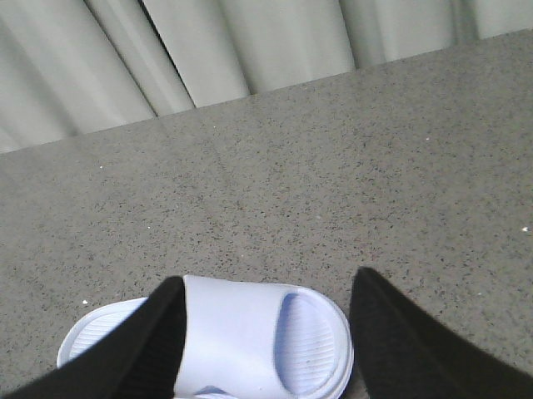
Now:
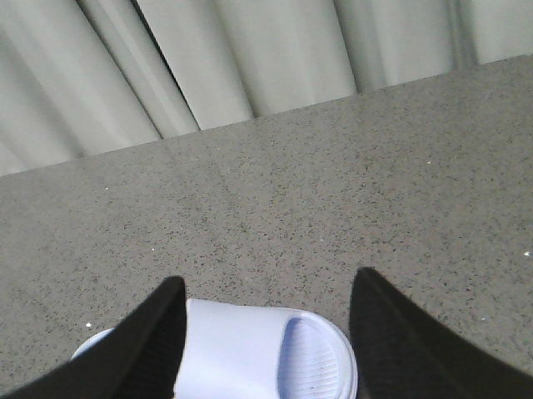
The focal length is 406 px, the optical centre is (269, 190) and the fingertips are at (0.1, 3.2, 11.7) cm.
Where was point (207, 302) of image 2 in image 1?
[204, 279]
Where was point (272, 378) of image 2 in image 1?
[269, 353]
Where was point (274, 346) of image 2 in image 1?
[270, 322]
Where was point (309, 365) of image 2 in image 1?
[305, 340]
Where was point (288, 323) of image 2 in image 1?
[284, 299]
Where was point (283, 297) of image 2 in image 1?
[280, 273]
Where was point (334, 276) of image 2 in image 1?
[331, 252]
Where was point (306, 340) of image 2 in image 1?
[303, 315]
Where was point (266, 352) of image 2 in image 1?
[262, 326]
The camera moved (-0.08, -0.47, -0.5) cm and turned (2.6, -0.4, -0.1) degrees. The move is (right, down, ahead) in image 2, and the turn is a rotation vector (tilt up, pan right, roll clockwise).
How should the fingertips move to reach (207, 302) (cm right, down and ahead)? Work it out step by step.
Same point in image 1: (204, 279)
Lens distortion: small
Without the rotation = (204, 279) rotated by (-2.6, 0.4, 0.1) degrees = (206, 298)
Disparity in y = 298 - 302 = -4 px, too small to triangulate
Depth ≈ 32.4 cm
Right of the camera = (x - centre x) * depth / focal length = (207 - 269) * 32.4 / 406 = -4.9 cm
Down from the camera = (y - centre y) * depth / focal length = (302 - 190) * 32.4 / 406 = 8.9 cm
Offset = (right, down, depth) - fingertips = (-4.9, 8.9, 32.4) - (0.1, 3.2, 11.7) = (-5.0, 5.7, 20.7) cm
Would the fingertips close on that exact spot? no
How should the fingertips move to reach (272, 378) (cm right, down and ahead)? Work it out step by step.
Same point in image 1: (269, 353)
Lens distortion: small
Without the rotation = (269, 353) rotated by (-2.6, 0.4, 0.1) degrees = (272, 375)
Disparity in y = 375 - 378 = -3 px, too small to triangulate
Depth ≈ 26.5 cm
Right of the camera ≈ 0.2 cm
Down from the camera ≈ 12.1 cm
Offset = (right, down, depth) - fingertips = (0.2, 12.1, 26.5) - (0.1, 3.2, 11.7) = (0.1, 8.9, 14.8) cm
Would the fingertips close on that exact spot? no
